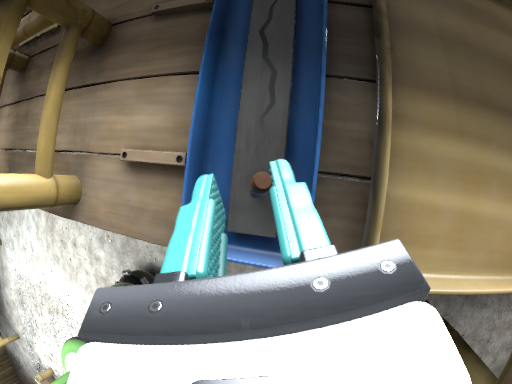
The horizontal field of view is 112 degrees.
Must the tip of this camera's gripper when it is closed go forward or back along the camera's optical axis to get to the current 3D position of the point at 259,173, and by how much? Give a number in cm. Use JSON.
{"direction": "forward", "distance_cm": 3.3}

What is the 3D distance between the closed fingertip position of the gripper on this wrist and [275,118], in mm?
87

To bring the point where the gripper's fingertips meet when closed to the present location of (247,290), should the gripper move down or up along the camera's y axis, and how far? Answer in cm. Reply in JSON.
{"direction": "down", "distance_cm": 2.7}

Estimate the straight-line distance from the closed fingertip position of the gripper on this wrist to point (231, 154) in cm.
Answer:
8.6

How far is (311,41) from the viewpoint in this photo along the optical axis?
21.3cm

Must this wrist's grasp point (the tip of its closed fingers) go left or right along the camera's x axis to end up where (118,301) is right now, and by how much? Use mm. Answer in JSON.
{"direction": "left", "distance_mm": 34}

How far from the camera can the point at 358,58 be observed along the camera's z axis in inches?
8.18

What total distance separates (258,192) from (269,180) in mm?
12

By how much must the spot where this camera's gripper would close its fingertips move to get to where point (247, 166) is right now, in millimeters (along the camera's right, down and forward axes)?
(-1, -19, 65)

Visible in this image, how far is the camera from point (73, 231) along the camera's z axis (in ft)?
4.005

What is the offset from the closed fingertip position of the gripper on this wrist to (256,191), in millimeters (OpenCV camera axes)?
(6, 2, 36)

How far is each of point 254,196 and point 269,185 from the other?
0.035 meters

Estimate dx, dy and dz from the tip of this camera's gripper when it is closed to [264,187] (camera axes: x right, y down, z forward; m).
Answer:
(0.012, -0.001, 0.030)

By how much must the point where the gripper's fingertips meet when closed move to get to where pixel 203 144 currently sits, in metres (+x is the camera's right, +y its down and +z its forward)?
(-0.042, -0.040, 0.076)

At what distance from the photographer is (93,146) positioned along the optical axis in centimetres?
27.2

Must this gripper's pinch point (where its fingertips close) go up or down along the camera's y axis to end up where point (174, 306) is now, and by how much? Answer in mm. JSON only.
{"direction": "down", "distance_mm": 32}

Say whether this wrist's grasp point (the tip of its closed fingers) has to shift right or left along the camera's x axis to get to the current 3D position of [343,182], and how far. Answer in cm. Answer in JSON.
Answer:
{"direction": "right", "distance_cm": 8.1}

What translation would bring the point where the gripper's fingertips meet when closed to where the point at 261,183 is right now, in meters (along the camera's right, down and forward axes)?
(0.010, -0.004, 0.031)

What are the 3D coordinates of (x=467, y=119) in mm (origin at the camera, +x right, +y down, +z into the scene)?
(199, -68, 182)
